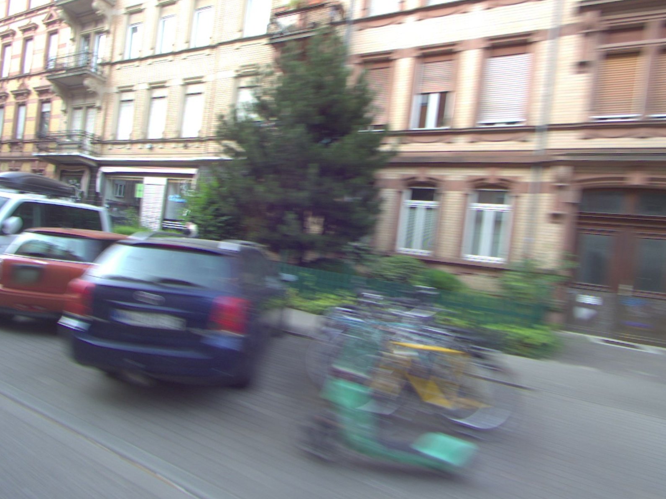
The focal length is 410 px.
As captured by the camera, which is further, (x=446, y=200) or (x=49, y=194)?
(x=446, y=200)

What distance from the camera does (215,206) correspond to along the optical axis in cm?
1157

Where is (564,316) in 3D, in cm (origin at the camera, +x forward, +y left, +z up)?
(1092, -592, -166)

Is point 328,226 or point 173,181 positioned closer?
point 328,226

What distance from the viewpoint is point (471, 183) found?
39.2ft

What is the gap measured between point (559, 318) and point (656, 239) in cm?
278

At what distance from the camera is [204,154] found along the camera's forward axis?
16.3 m

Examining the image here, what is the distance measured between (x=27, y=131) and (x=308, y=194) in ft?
69.6

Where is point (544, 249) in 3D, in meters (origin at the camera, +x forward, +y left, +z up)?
(10.93, -5.41, -0.02)

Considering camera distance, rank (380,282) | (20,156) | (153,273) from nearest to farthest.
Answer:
(153,273), (380,282), (20,156)

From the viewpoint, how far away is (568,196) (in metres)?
10.8

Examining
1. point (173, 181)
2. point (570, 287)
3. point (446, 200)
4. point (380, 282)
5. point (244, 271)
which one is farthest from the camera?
point (173, 181)

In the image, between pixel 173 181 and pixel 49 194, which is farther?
pixel 173 181

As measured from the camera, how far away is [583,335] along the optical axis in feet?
34.5

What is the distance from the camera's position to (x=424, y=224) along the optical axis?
12.7 m

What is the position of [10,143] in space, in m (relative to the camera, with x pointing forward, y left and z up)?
(22.50, 18.26, 5.82)

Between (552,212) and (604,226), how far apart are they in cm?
125

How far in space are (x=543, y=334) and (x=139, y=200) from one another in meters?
19.3

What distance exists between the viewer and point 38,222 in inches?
297

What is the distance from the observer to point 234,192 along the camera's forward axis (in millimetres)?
10822

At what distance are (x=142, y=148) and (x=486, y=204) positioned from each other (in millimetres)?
14457

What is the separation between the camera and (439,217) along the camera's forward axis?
40.2 ft

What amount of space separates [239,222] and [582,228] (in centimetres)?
893
